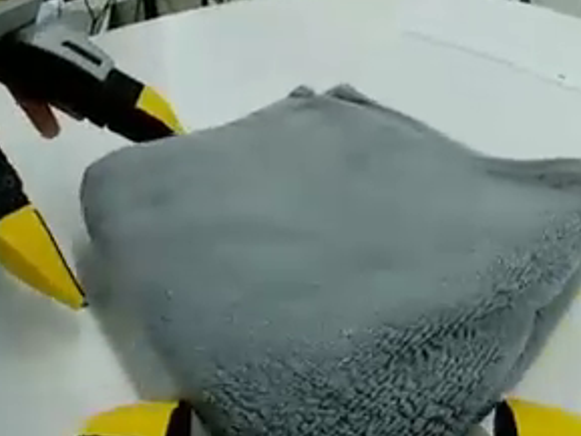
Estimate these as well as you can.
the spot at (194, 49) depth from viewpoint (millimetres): 516
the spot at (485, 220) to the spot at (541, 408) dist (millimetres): 63
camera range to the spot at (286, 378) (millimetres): 100
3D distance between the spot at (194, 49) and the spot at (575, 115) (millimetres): 451
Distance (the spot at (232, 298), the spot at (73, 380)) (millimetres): 83
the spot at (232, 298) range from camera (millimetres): 124
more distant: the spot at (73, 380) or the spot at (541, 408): spot at (73, 380)
